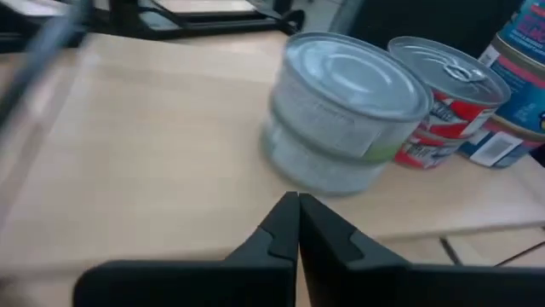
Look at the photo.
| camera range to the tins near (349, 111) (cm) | 13.1 |
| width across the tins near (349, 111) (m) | 0.075 |
